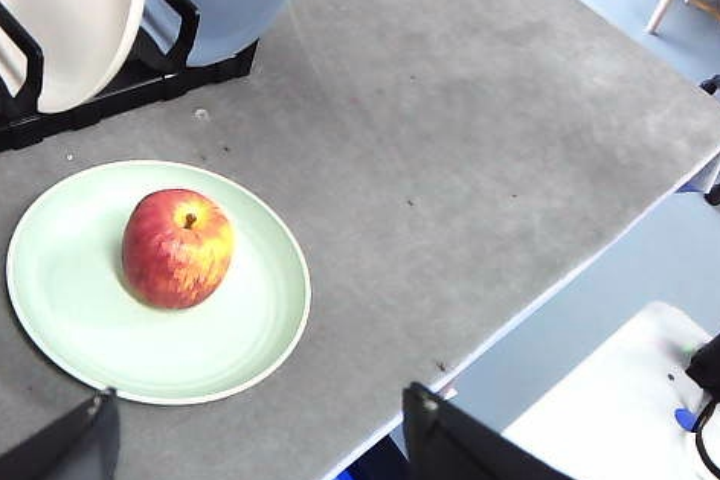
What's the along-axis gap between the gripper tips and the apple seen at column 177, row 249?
Looks like 11.3 in.
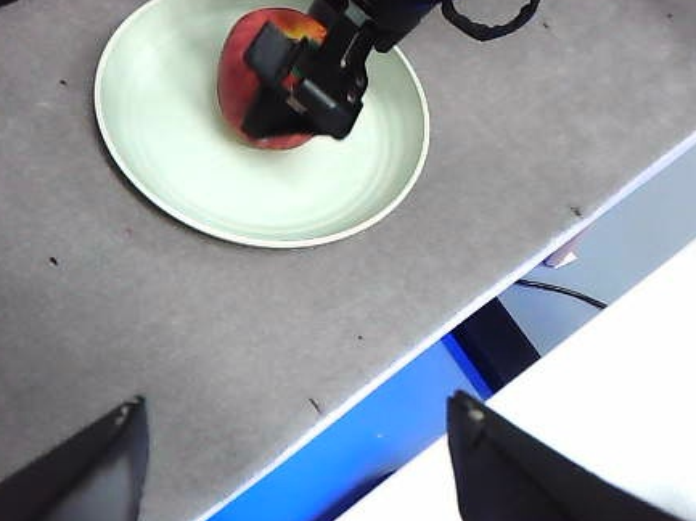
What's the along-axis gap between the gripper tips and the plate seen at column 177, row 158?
Looks like 12.3 in.
